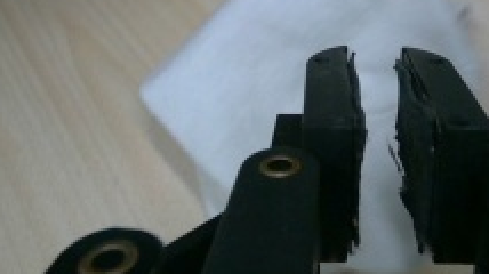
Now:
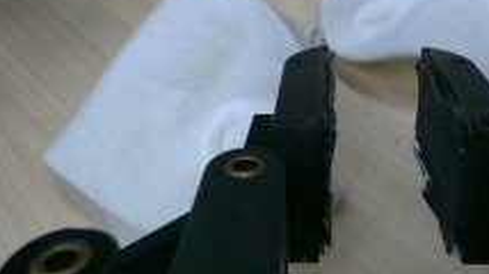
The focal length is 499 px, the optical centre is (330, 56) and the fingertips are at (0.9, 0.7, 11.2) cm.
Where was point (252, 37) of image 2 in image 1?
[395, 6]
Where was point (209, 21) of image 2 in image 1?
out of view
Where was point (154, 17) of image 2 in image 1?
out of view
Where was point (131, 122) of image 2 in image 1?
[240, 74]
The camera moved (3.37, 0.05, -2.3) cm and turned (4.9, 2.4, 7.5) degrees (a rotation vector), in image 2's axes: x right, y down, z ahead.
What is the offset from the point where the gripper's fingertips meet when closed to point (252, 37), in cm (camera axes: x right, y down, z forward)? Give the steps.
In image 1: (395, 6)
Lens distortion: small
Corrected for the turn = (395, 6) rotated by (-4.9, -2.4, -7.5) degrees = (369, 42)
Shift in x = 369 − 252 = 117 px
Pixels from centre = 369 − 330 = 39 px
Depth = (focal length × move right − pixels from centre × move ahead) / shift = (499 × 3.37 − 39 × (-2.3)) / 117 = (1681.63 − (-89.7)) / 117 = 1771.33 / 117 = 15.1 cm
Right of the camera = (x − centre x) × depth / focal length = (252 − 330) × 15.1 / 499 = -2.4 cm
Down from the camera = (y − centre y) × depth / focal length = (37 − 56) × 15.1 / 499 = -0.6 cm
Offset = (right, down, depth) − fingertips = (-2.4, -0.6, 15.1) − (0.9, 0.7, 11.2) = (-3.3, -1.3, 3.9) cm
Between the fingers? no
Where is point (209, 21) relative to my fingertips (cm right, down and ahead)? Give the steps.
In image 1: out of view, so can't triangulate
Estimated depth ≈ 16.1 cm
Right of the camera = (x − centre x) × depth / focal length = (209 − 330) × 16.1 / 499 = -3.9 cm
Down from the camera = (y − centre y) × depth / focal length = (21 − 56) × 16.1 / 499 = -1.1 cm
Offset = (right, down, depth) − fingertips = (-3.9, -1.1, 16.1) − (0.9, 0.7, 11.2) = (-4.8, -1.8, 4.9) cm
Between the fingers? no
